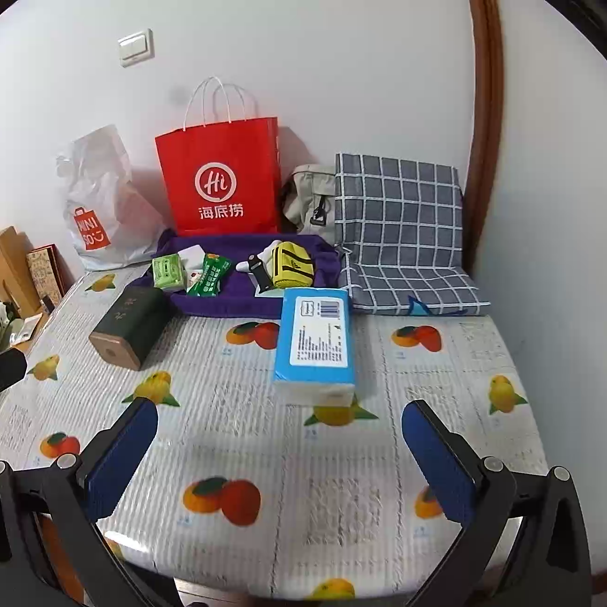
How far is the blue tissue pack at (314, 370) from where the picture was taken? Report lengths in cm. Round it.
31 centimetres
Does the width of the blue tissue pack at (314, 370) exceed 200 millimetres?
no
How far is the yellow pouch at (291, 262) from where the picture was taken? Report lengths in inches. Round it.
19 inches
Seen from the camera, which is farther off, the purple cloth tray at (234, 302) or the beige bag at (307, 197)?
the beige bag
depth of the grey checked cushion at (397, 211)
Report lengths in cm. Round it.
48 centimetres
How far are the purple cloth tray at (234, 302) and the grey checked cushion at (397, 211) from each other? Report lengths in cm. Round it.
34 centimetres
